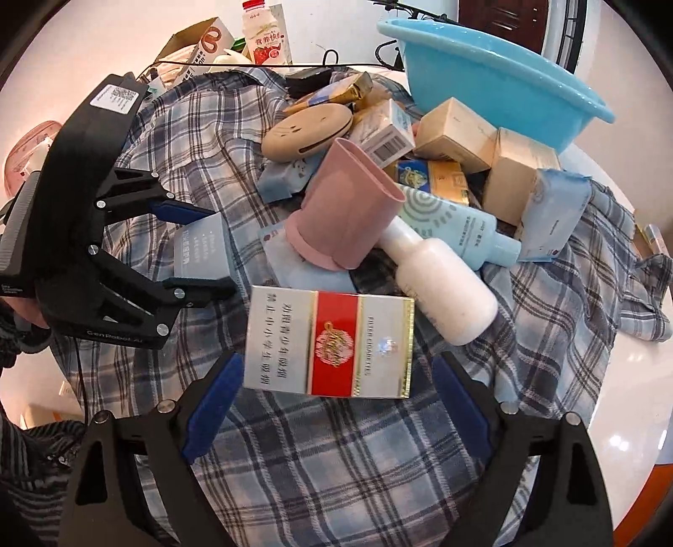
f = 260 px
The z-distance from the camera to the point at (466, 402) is 8 cm.
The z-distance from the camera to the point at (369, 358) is 13 cm.
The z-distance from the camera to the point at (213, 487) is 12 cm.
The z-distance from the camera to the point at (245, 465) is 13 cm.
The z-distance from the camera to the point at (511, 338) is 13 cm.
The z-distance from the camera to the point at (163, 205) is 15 cm.
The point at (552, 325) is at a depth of 13 cm.
